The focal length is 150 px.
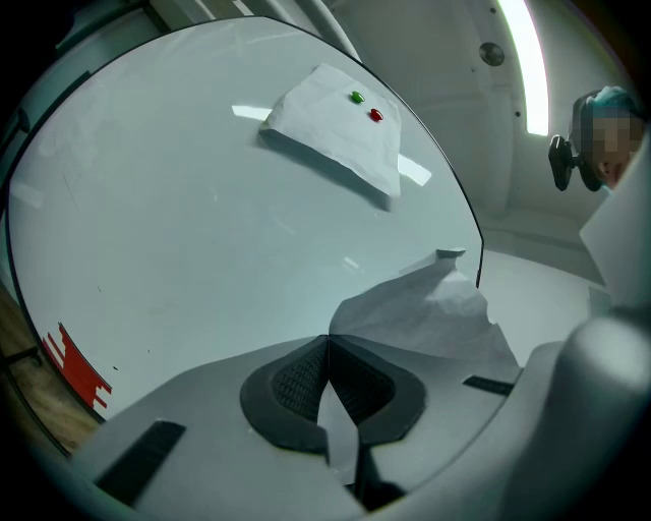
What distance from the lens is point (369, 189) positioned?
198 millimetres

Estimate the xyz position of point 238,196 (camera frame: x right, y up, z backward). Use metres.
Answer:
(-0.084, 0.060, -0.129)

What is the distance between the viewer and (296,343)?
143mm

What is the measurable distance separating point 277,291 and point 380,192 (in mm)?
192

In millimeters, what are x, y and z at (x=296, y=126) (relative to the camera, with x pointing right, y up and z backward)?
(-36, 160, -148)

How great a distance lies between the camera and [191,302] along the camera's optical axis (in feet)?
0.346

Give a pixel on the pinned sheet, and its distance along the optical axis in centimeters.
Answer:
(336,127), 17.6 centimeters

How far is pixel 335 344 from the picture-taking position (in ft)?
0.306

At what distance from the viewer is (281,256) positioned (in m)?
0.143

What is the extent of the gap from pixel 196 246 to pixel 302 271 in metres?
0.101

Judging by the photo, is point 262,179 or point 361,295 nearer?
point 262,179

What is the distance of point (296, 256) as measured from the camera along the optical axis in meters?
0.150

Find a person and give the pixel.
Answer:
(600, 132)

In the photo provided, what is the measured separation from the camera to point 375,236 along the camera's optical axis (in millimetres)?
196

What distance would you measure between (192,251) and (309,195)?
128 mm

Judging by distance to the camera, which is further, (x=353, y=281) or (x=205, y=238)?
(x=353, y=281)

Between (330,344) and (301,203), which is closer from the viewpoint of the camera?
(330,344)

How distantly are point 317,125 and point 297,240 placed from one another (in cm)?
15.7

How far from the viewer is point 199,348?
103 millimetres
